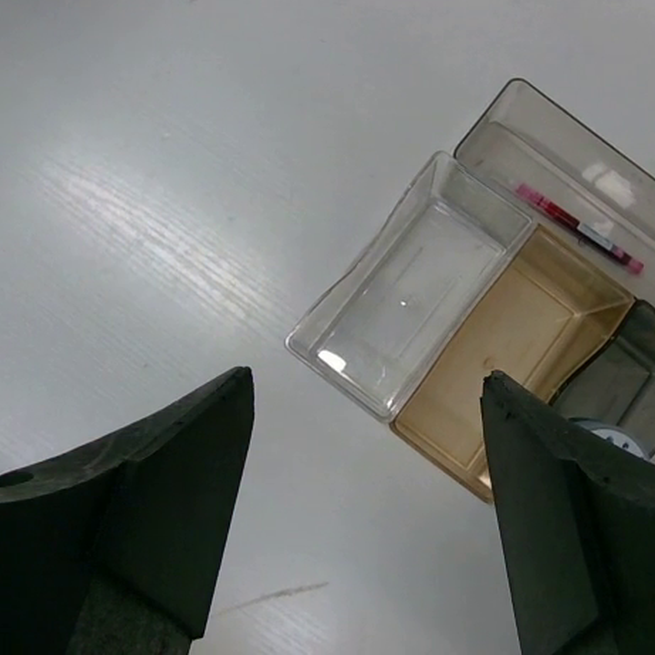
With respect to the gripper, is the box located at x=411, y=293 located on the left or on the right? Right
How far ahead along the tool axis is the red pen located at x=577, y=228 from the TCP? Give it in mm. 236 mm
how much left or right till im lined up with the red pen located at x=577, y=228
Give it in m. 0.147 m to the right
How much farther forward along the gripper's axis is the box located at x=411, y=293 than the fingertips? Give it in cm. 18.9 cm
